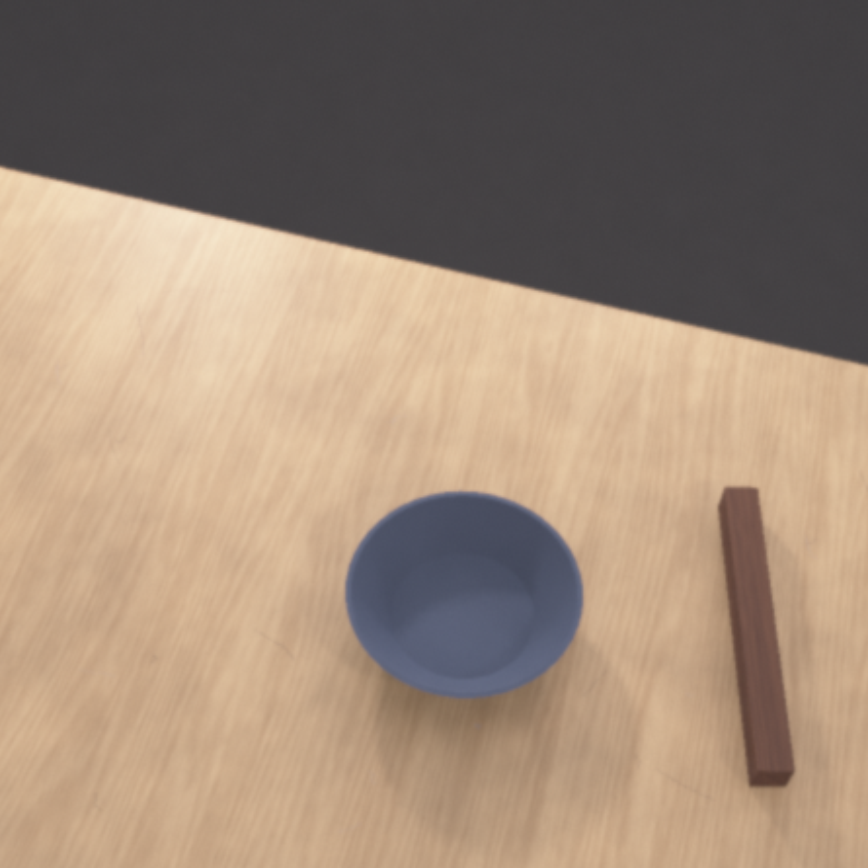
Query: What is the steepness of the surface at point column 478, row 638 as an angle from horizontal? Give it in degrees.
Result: 0°
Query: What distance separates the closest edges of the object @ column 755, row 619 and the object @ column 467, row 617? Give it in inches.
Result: 3.0 inches
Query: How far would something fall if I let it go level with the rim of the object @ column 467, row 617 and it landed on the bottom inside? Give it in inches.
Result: 0.9 inches
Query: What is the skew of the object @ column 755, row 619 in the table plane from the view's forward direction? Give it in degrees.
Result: 2°
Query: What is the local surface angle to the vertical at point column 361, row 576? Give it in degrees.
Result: 39°
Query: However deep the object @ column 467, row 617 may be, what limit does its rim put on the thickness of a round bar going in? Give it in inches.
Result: 4.1 inches
